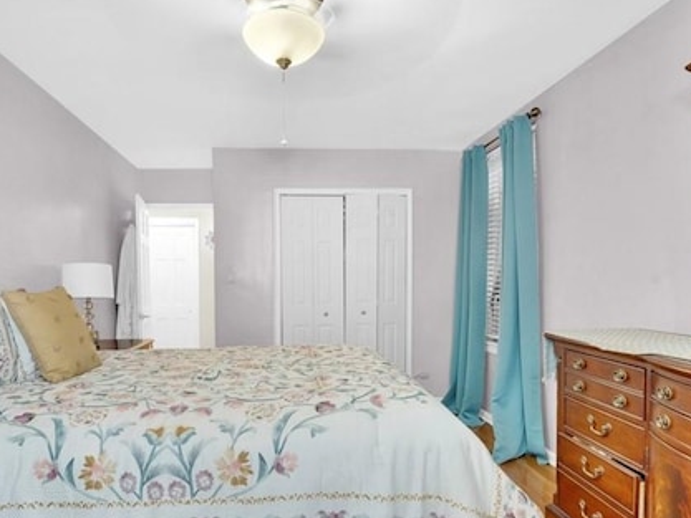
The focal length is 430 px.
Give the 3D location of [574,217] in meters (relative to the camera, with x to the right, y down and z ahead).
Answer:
(1.40, -0.24, 2.82)

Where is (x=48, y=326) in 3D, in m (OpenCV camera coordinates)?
(-1.33, 0.31, 1.84)

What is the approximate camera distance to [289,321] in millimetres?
4286

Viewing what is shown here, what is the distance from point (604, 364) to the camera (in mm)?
1689

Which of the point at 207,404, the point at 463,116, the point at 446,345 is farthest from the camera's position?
the point at 446,345

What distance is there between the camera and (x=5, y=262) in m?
2.38

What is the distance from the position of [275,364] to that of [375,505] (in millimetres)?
1004

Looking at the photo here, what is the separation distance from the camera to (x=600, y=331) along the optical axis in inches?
81.9

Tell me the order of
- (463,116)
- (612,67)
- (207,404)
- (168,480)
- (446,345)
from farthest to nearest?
(446,345)
(463,116)
(612,67)
(207,404)
(168,480)

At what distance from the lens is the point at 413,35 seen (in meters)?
2.39

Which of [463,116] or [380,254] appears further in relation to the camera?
[380,254]

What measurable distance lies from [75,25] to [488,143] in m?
3.14

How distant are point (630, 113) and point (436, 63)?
106cm

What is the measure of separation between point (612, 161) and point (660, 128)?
319 millimetres

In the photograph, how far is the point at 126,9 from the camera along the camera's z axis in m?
2.06

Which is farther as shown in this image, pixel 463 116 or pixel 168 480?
pixel 463 116

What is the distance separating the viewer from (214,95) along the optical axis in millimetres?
3068

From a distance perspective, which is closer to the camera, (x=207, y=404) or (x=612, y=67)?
(x=207, y=404)

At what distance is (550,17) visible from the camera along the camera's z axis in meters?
2.28

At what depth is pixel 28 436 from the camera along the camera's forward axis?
1.16 meters

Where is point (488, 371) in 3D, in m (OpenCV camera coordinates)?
(1.27, 1.03, 3.94)

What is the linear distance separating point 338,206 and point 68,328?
2870mm

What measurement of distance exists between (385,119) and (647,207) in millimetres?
1993
